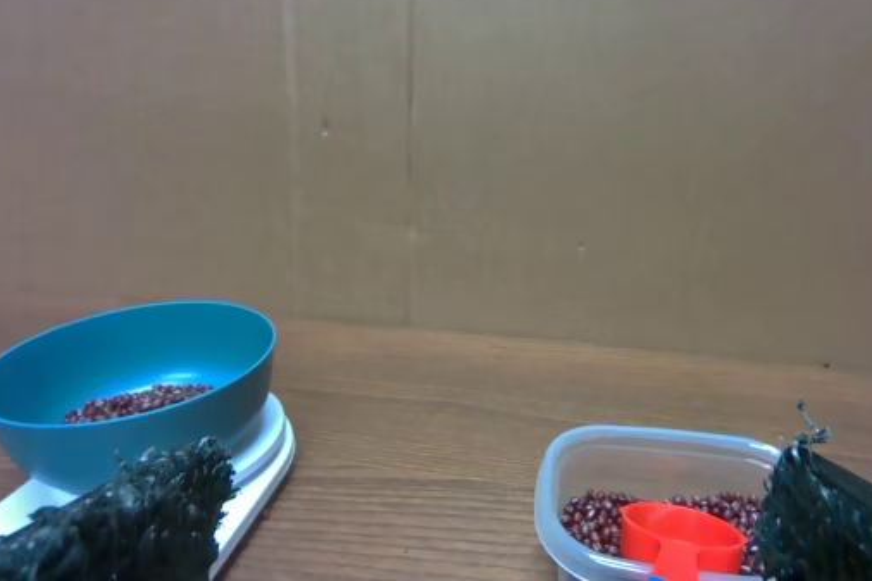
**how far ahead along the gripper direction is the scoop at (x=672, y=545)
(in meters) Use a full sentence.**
Depth-wise, along the approach, the scoop at (x=672, y=545) lies in front of the fingers by 0.119 m.

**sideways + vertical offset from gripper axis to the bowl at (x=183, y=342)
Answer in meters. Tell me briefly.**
It's 0.256 m to the left and 0.166 m down.

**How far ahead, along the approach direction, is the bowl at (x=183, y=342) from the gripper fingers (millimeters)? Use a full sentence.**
For the fingertips to be even with the bowl at (x=183, y=342), the arm must advance 305 mm.

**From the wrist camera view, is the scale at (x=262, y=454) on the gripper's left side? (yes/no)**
yes

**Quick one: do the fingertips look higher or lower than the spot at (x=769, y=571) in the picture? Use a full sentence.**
In the picture, the fingertips appear higher than the spot at (x=769, y=571).

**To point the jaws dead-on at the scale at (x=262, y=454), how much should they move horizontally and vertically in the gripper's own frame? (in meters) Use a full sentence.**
It's 0.162 m to the left and 0.197 m down in the gripper's frame.

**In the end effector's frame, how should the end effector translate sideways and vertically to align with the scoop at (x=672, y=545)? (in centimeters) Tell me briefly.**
You'd move 8.2 cm to the right and 16.4 cm down.

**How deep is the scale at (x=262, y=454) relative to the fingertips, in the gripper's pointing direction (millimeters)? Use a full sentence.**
The along-axis distance from the fingertips to the scale at (x=262, y=454) works out to 215 mm.

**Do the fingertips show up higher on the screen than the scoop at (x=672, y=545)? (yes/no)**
Yes.

